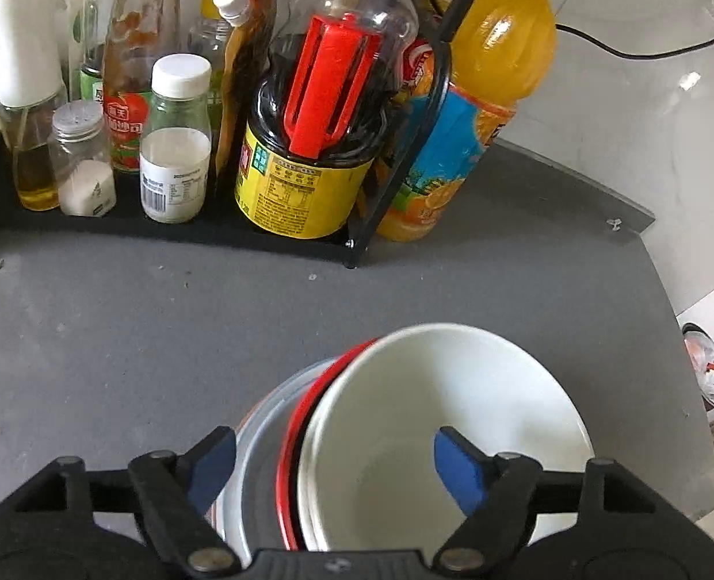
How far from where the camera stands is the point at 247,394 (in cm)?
29.1

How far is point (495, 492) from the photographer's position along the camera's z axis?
0.079m

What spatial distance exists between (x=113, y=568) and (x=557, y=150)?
654mm

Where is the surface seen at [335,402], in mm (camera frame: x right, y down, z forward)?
(-9, 44, 165)

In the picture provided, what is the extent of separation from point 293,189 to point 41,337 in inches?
8.59

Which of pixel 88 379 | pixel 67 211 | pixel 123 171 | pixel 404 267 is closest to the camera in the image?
pixel 88 379

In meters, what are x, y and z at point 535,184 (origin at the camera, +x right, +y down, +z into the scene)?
(0.264, -0.162, 0.588)

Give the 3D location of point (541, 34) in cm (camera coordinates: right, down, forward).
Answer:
(13.3, -18.8, 24.9)

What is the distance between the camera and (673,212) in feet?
2.192

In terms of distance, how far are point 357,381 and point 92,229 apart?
271mm

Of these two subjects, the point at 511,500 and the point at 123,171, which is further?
the point at 123,171

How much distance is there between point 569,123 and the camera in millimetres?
512

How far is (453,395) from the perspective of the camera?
225 mm

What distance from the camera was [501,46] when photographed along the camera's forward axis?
0.255m

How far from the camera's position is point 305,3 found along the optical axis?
22.1 centimetres

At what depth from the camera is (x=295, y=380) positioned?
276 millimetres

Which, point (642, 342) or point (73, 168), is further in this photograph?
point (642, 342)

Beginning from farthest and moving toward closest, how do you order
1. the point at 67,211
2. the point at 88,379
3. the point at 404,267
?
the point at 404,267, the point at 67,211, the point at 88,379

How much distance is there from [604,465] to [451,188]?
0.309 meters

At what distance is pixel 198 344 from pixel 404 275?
7.83 inches

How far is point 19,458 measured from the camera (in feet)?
0.666

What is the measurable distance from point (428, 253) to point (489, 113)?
0.556 feet
